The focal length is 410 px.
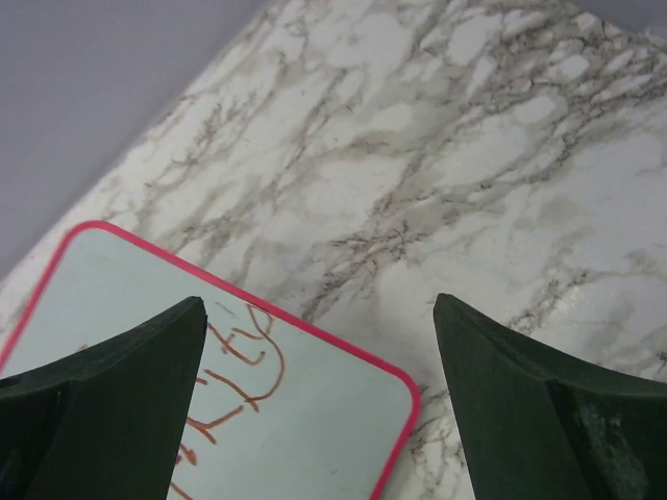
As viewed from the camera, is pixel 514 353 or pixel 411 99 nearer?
pixel 514 353

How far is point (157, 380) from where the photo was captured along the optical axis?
10.5cm

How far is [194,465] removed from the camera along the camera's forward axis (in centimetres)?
28.1

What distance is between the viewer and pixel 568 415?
0.059 m

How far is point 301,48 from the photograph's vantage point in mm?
486

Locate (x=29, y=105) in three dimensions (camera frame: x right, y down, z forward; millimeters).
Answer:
(-379, -181, 500)

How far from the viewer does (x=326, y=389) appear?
0.285m

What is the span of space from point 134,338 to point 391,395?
21.9 cm

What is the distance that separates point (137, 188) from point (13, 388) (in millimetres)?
549

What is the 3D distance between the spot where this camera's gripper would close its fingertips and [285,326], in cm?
14.5

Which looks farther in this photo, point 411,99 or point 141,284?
point 411,99

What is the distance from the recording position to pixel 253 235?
0.436m

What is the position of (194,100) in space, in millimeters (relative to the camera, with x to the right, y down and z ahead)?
(-194, -207, 555)

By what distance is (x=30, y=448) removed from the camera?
61 millimetres

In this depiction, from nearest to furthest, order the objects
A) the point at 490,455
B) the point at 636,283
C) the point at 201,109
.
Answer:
the point at 490,455, the point at 636,283, the point at 201,109

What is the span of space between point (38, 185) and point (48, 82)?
16.1 centimetres

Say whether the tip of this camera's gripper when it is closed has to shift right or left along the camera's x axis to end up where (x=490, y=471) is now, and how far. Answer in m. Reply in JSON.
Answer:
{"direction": "right", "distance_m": 0.041}

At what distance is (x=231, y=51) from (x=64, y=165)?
0.289 m

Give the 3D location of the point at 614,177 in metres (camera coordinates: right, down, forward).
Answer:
(0.203, -0.055, 0.295)

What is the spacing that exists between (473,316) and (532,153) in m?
0.256

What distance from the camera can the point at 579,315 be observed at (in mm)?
281

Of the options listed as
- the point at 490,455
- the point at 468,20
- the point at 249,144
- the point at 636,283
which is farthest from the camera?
the point at 249,144

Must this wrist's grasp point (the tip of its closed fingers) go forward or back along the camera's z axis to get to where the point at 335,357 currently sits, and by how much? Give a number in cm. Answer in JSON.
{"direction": "forward", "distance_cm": 13.7}

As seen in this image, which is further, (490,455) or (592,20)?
(592,20)

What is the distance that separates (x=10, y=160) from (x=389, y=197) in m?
0.511

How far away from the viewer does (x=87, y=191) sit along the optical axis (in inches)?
24.15

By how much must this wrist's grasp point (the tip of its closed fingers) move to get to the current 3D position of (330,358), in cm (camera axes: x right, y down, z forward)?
(0.2, 5.5, 13.7)
